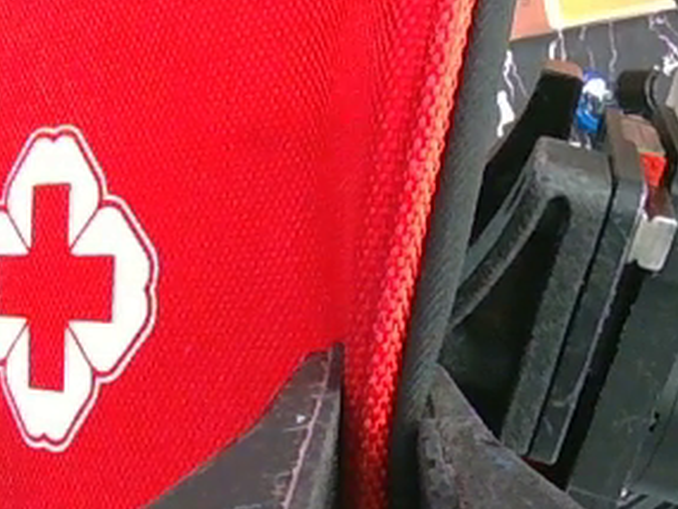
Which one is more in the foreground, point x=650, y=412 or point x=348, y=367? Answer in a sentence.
In the comparison between point x=650, y=412 and point x=348, y=367, the closer to the camera is point x=348, y=367.

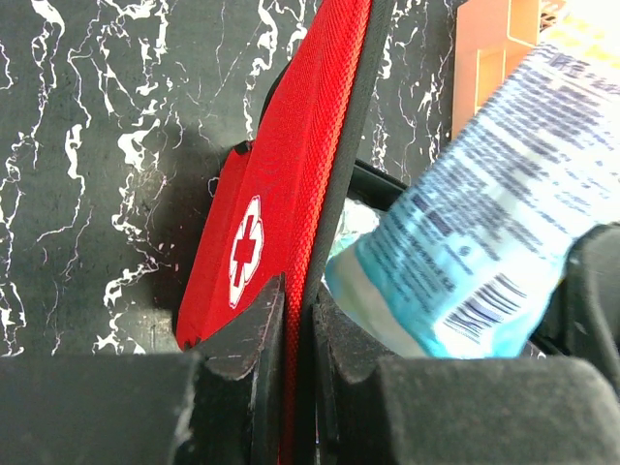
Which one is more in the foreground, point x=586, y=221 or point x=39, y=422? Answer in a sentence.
In the comparison between point x=586, y=221 and point x=39, y=422, the closer to the camera is point x=39, y=422.

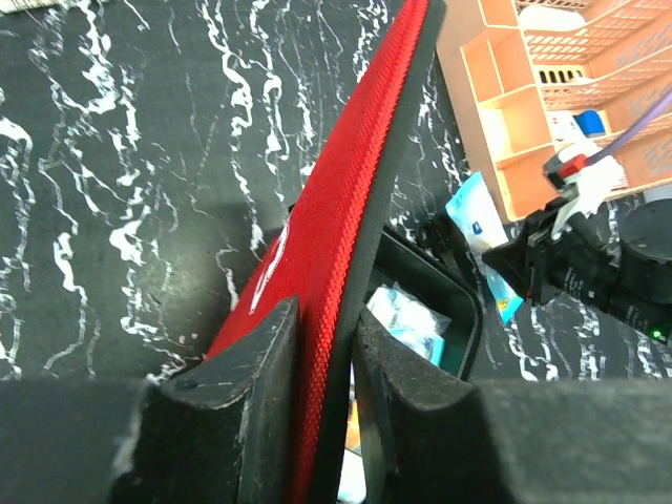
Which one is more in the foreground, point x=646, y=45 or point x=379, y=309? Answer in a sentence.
In the comparison between point x=646, y=45 and point x=379, y=309, the closer to the camera is point x=379, y=309.

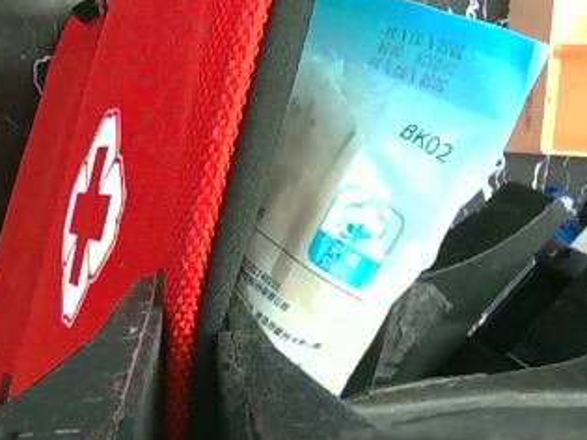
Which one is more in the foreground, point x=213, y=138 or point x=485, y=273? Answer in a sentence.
In the comparison between point x=213, y=138 and point x=485, y=273, the closer to the camera is point x=213, y=138.

